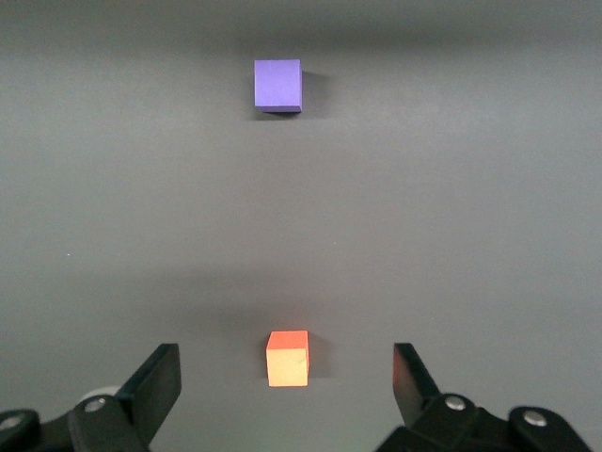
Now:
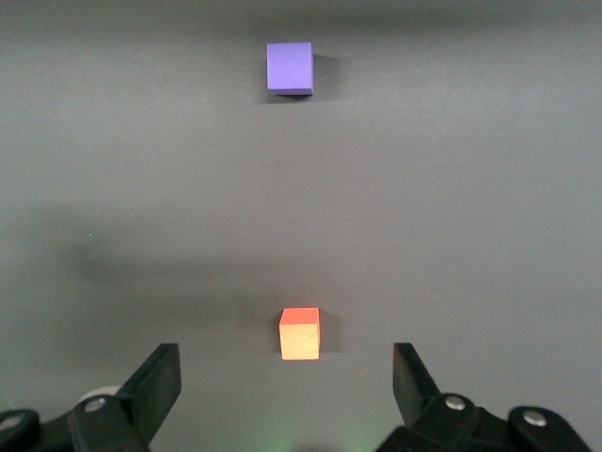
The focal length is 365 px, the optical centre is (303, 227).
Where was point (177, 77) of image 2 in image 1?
[162, 93]
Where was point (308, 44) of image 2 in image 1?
[297, 61]
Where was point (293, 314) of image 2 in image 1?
[280, 338]
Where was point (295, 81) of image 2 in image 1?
[284, 98]
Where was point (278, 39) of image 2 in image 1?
[266, 55]
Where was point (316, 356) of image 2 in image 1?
[304, 382]
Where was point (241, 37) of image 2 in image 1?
[228, 53]
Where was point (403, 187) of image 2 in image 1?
[394, 207]
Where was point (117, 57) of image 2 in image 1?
[100, 72]
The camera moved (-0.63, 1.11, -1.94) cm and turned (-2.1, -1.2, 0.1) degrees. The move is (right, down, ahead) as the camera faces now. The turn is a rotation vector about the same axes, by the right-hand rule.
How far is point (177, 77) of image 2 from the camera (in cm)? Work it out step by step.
In image 1: (162, 93)
Lens distortion: small
Without the rotation = (162, 93) rotated by (2.1, 1.2, -0.1) degrees = (169, 79)
Disparity in x = 169 - 177 = -8 px, too small to triangulate
Estimated depth: about 57.4 cm
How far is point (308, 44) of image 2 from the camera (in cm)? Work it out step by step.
In image 1: (297, 61)
Lens distortion: small
Without the rotation = (297, 61) rotated by (2.1, 1.2, -0.1) degrees = (304, 45)
Disparity in x = 304 - 308 = -4 px, too small to triangulate
Estimated depth: about 49.5 cm
